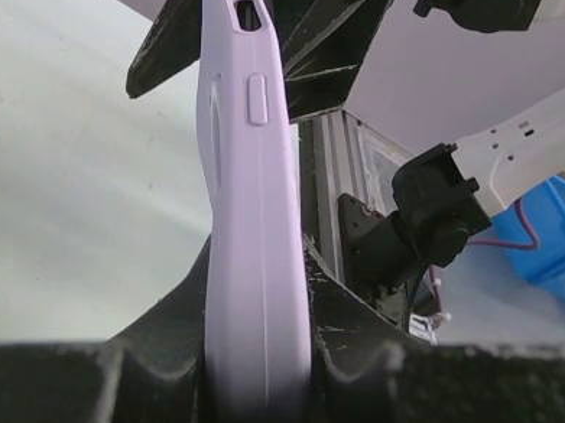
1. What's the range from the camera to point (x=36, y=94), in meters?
0.46 metres
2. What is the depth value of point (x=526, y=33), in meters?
0.77 metres
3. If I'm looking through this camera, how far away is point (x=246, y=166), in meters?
0.10 metres
